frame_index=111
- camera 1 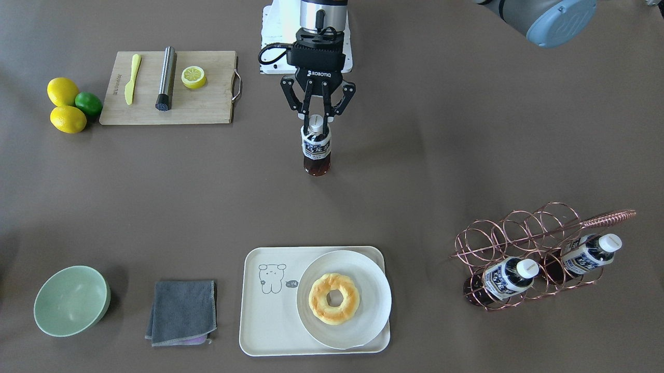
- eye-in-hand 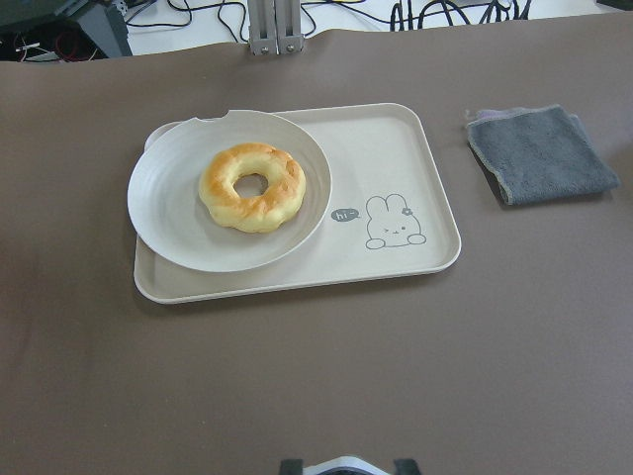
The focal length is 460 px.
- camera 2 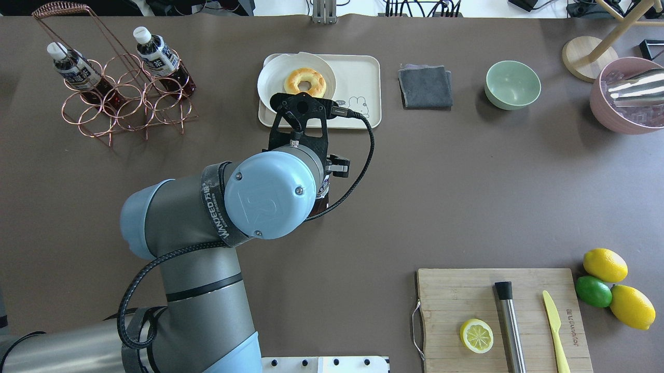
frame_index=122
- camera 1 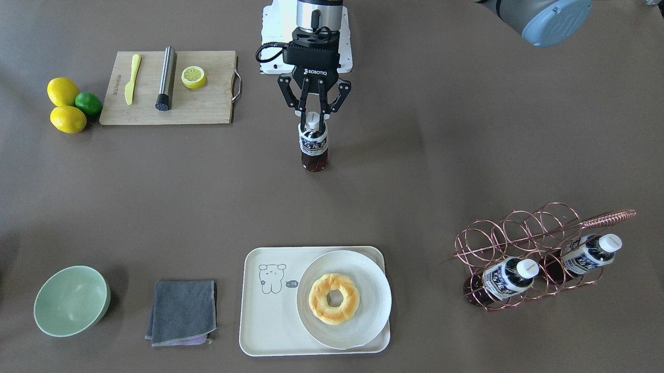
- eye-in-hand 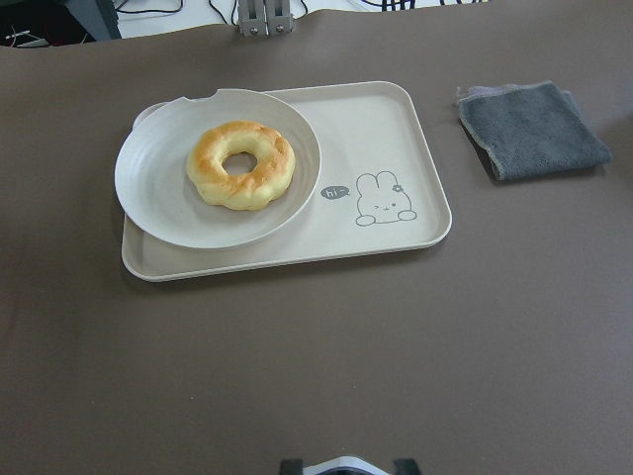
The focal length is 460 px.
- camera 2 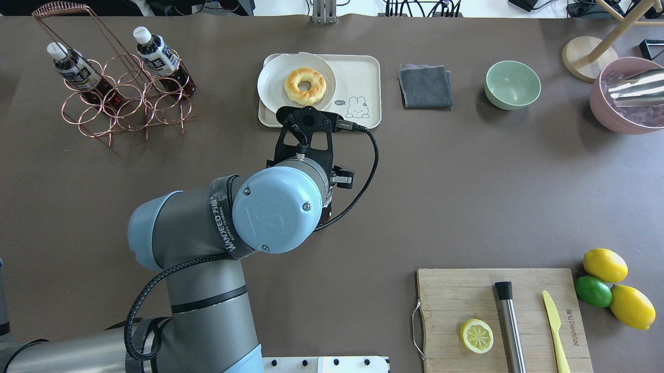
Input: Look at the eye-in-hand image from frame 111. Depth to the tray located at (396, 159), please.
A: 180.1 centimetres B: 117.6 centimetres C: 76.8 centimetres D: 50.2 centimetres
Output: D
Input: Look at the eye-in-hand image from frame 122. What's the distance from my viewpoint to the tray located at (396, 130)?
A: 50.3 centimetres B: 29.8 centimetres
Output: A
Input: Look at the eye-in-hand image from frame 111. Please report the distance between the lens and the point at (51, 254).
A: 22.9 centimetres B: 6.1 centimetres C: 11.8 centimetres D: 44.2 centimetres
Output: D
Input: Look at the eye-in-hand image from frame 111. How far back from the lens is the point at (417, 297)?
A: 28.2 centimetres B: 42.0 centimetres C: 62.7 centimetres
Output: B
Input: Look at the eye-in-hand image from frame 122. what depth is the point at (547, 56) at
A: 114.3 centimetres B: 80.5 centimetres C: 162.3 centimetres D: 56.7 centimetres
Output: D
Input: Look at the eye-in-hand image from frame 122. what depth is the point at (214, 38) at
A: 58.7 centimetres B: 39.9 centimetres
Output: A
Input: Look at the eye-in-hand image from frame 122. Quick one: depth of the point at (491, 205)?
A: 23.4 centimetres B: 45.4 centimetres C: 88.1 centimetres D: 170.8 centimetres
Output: B
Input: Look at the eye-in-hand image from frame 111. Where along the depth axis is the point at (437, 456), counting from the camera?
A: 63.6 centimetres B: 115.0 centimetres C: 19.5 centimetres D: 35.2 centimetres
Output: D
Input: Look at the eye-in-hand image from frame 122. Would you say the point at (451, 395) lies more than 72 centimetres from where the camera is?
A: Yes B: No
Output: B
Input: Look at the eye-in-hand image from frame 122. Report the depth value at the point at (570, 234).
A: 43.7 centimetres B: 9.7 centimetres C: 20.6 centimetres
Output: A
